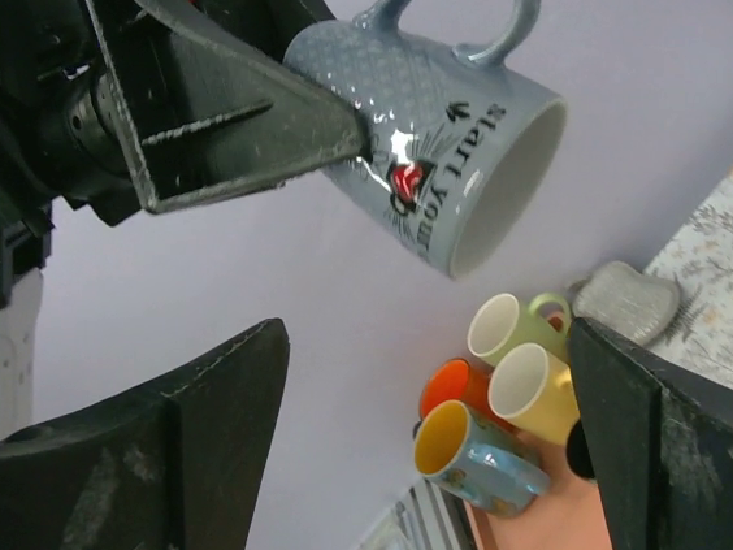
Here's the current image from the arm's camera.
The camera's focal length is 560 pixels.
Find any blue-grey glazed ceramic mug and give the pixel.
(445, 138)

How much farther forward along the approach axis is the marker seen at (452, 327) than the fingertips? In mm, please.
I don't see a marker.

